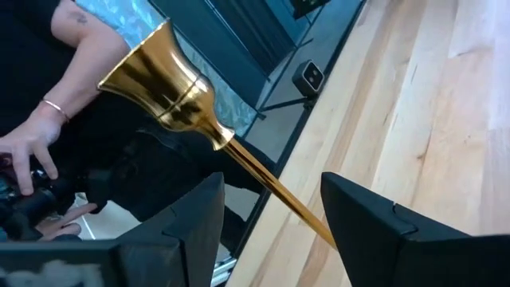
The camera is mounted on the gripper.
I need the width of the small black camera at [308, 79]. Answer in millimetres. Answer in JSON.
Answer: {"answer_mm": 56}
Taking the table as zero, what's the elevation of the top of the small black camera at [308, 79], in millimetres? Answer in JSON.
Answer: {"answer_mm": 54}
